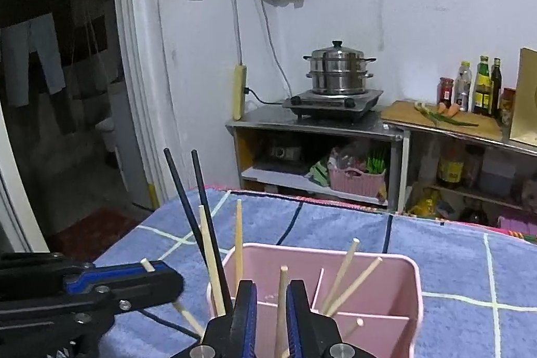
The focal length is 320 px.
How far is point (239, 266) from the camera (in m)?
0.222
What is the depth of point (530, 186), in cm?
103.6
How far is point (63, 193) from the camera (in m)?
2.613
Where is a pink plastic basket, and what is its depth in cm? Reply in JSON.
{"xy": [352, 182], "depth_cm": 118.8}
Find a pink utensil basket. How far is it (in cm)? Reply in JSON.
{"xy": [387, 301], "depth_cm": 24.7}
